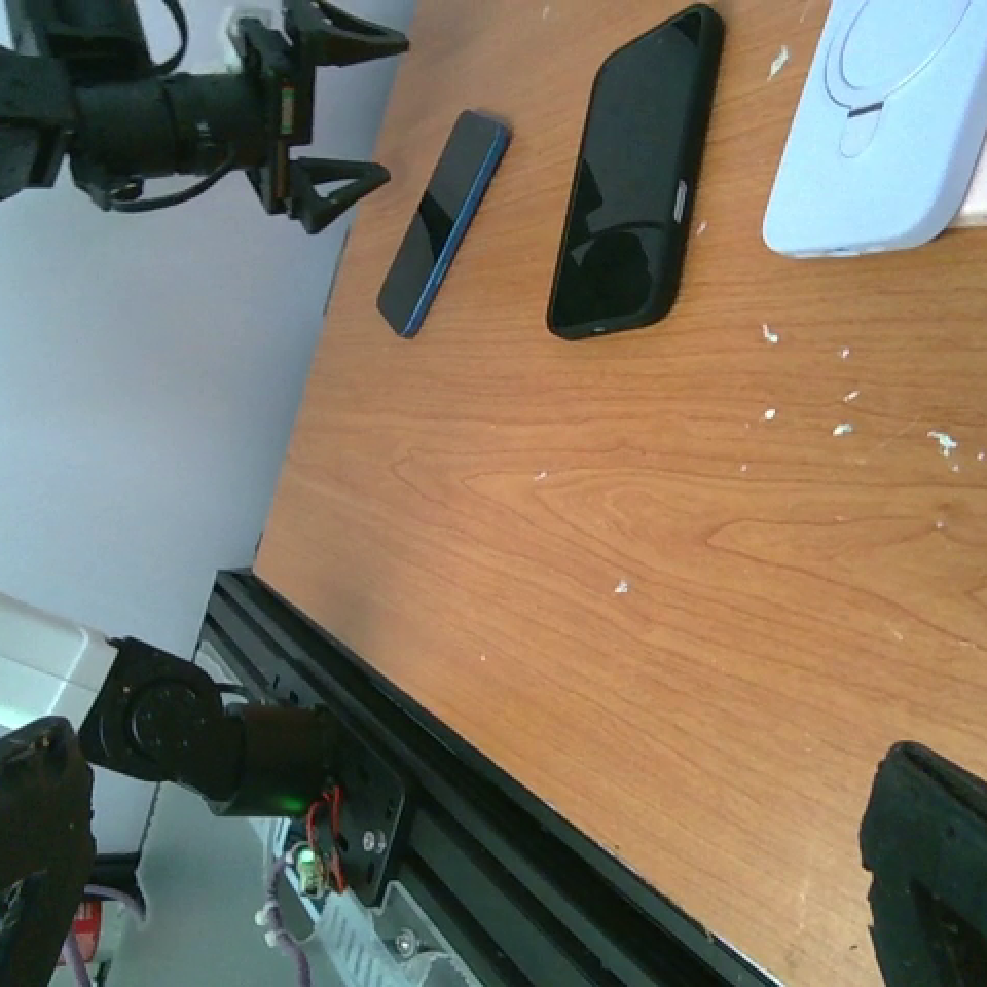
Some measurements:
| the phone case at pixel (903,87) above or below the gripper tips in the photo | Above. |
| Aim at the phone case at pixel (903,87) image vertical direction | Up. |
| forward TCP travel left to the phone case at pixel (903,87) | 0.216 m. |
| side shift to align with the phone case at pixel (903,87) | 0.134 m right. |
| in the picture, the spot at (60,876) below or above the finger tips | Below. |
